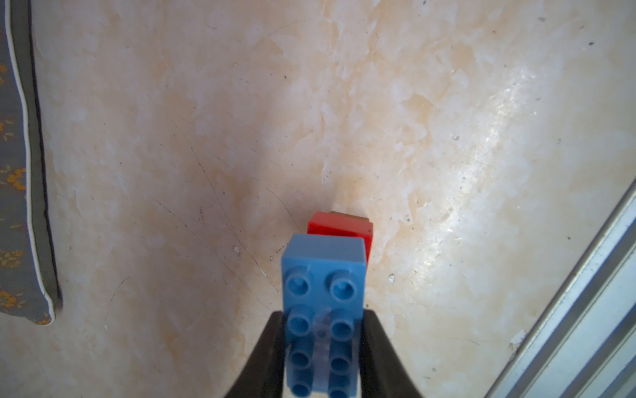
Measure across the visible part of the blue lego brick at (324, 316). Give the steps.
Actual size ≈ 2.8 cm
Endpoints: (285, 314), (361, 319)
Size in the image = √((361 − 285)² + (319 − 314)²) = 76 px
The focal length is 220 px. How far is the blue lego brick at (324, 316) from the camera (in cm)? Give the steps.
Depth = focal length × actual size / size in the image = 220 × 2.8 / 76 = 8.1 cm
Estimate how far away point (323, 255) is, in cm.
8.3
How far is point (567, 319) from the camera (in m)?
0.163
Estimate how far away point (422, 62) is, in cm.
15.2
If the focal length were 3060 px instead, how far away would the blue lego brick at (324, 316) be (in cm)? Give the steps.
Depth = focal length × actual size / size in the image = 3060 × 2.8 / 76 = 112.7 cm
